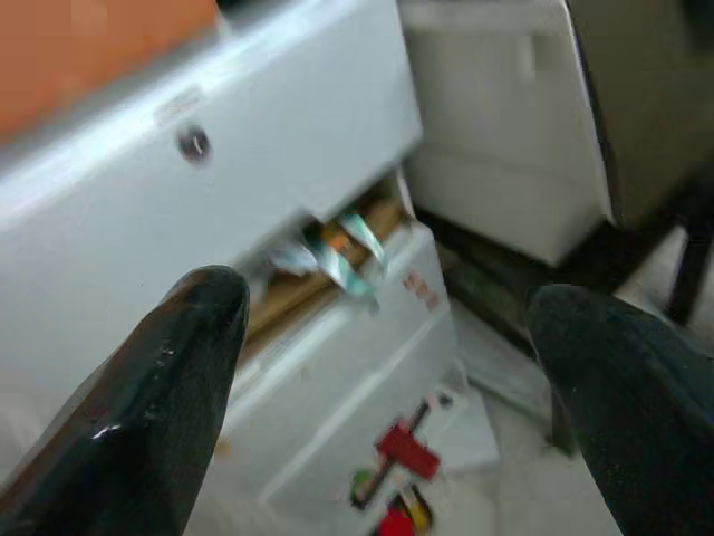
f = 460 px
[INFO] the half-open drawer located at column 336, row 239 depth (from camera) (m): 0.48
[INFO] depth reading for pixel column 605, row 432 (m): 0.07
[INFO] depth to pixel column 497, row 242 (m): 0.51
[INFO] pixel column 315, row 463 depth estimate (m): 0.61
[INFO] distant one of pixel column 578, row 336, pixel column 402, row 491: pixel column 402, row 491
